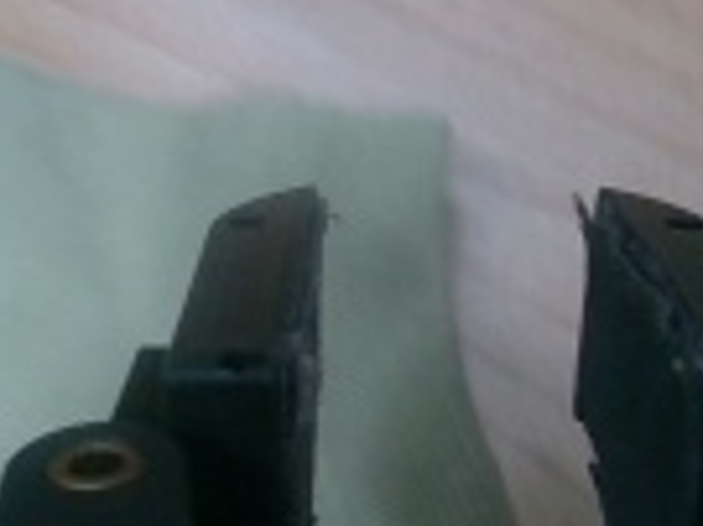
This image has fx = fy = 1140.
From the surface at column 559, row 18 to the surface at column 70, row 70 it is 6.8cm.
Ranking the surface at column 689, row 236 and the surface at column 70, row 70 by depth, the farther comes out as the surface at column 70, row 70.
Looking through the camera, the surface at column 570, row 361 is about 13.4cm away.
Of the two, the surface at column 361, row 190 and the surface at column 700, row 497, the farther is the surface at column 361, row 190.
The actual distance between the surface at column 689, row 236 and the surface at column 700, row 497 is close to 2.4cm.
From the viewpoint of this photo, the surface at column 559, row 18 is 15.4cm away.
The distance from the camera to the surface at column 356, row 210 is 13.4cm.
